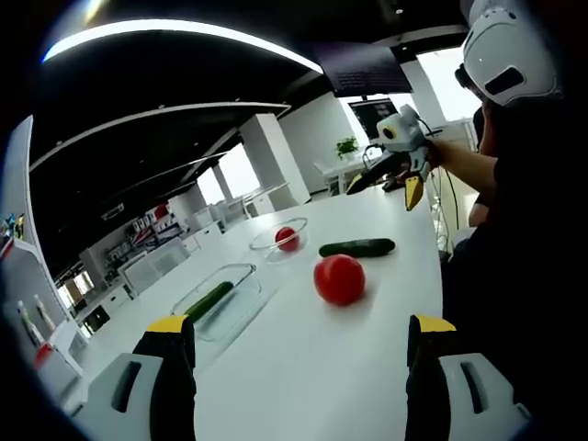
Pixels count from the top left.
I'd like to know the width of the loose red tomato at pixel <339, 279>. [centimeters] 7.0 cm.
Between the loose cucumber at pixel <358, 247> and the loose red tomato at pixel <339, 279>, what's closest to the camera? The loose red tomato.
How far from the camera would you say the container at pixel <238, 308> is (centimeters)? 35.3 cm.
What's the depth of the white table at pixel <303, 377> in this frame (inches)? 6.6 in.
